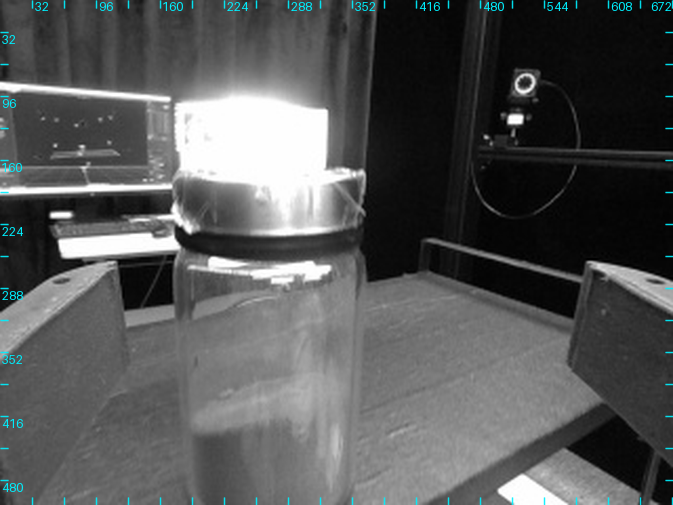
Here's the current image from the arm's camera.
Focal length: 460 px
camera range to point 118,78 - 1.63 meters
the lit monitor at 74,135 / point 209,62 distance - 0.67 meters
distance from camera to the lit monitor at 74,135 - 1.39 meters
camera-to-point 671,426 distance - 0.08 meters
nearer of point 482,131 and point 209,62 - point 482,131
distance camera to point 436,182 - 1.51 meters
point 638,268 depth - 1.08 meters
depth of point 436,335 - 0.26 meters
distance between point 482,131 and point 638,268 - 0.55 meters
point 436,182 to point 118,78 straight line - 1.21 meters
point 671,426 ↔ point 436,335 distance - 0.18 meters
